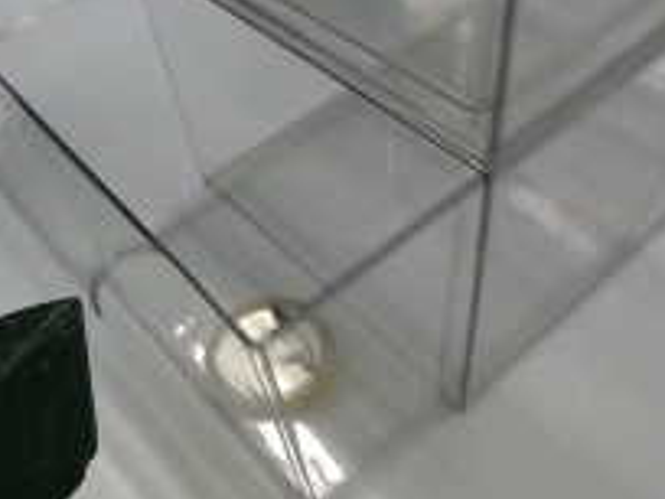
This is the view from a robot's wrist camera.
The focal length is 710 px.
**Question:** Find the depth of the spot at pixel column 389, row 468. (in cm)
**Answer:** 22 cm.

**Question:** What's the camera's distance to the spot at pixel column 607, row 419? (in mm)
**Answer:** 228 mm.

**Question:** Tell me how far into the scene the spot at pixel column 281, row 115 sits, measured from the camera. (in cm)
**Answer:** 32 cm.

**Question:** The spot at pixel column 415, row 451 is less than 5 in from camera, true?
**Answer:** No.

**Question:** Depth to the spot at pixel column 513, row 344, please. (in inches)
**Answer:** 10 in.

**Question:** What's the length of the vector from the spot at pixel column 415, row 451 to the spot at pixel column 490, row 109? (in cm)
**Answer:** 13 cm.

